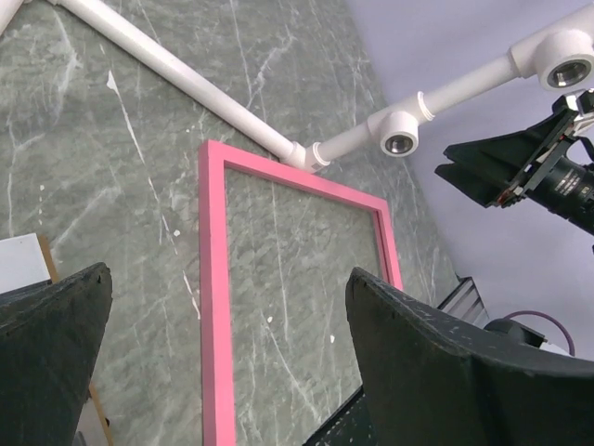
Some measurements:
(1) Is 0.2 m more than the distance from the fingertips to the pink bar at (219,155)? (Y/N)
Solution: N
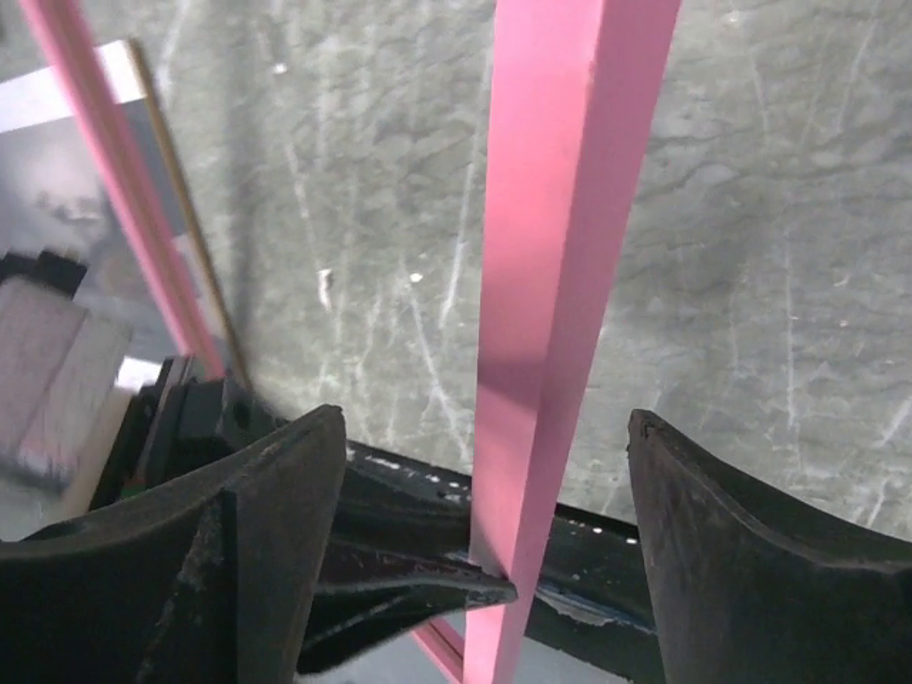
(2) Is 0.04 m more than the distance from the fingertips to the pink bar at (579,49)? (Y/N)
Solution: N
